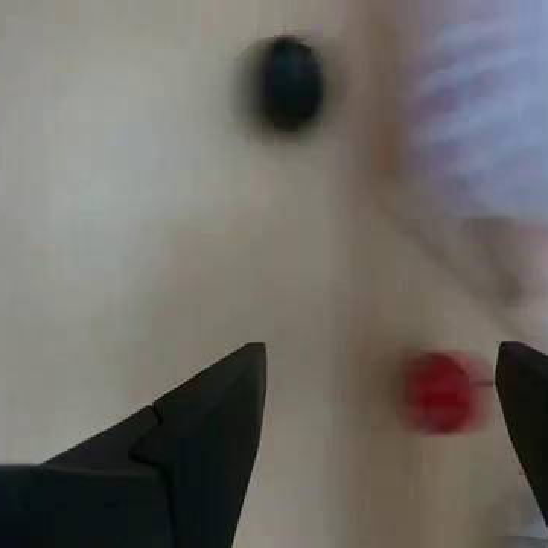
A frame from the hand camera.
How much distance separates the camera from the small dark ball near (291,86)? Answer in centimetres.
Approximately 11.4 cm.
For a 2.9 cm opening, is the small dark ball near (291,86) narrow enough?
Yes.
